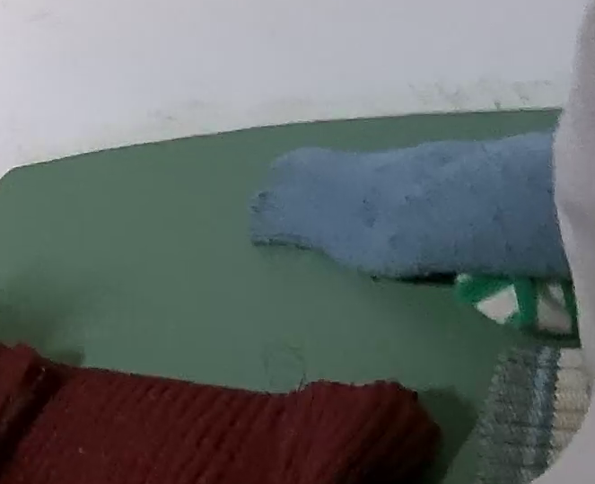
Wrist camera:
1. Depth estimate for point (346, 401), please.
~17.2 cm.
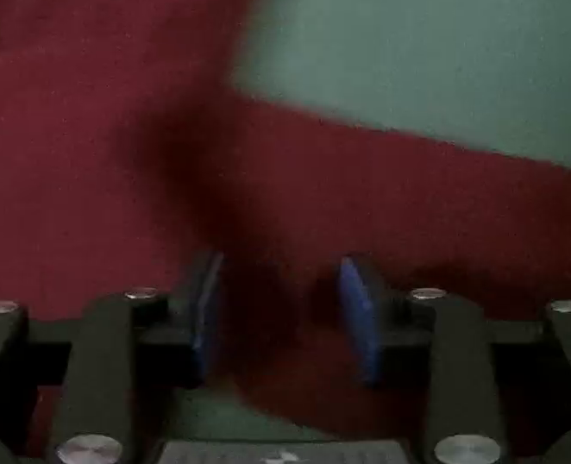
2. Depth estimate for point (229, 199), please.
~21.7 cm.
